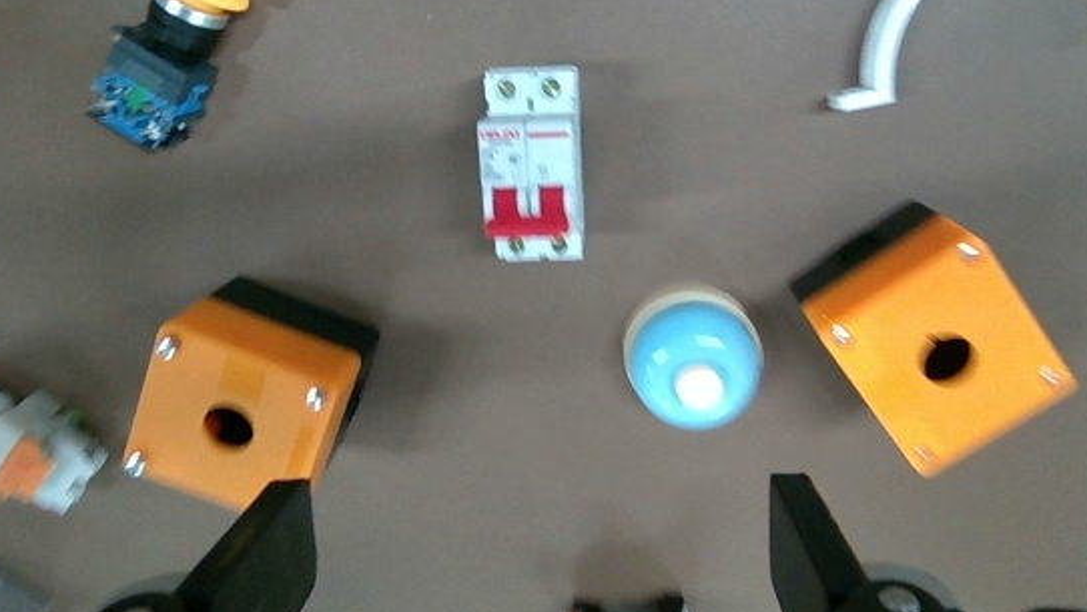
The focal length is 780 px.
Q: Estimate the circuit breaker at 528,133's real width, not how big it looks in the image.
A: Best guess: 1.5 in.
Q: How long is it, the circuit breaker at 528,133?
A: Probably 3.0 in.
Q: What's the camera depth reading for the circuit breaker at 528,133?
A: The circuit breaker at 528,133 sits about 11.3 in away.
